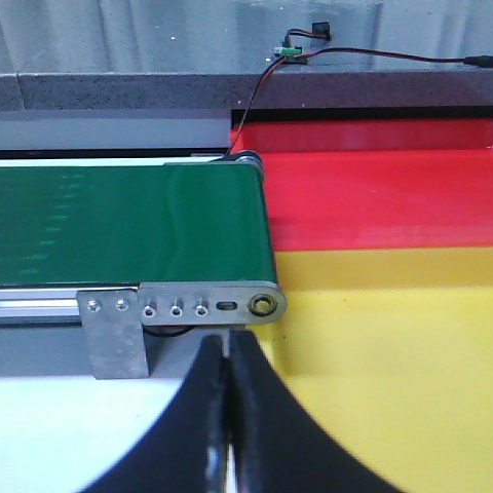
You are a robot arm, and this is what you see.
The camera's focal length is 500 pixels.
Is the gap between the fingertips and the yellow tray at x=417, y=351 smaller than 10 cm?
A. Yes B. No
B.
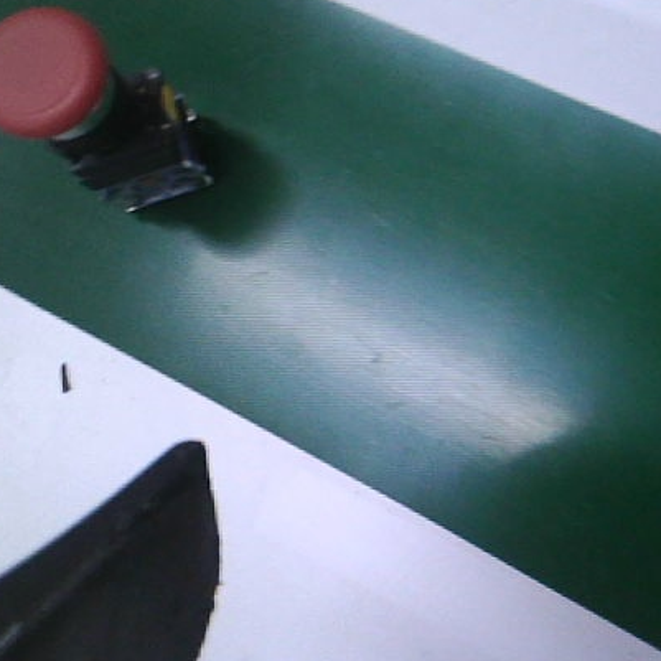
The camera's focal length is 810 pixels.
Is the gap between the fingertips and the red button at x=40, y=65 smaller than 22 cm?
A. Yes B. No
A.
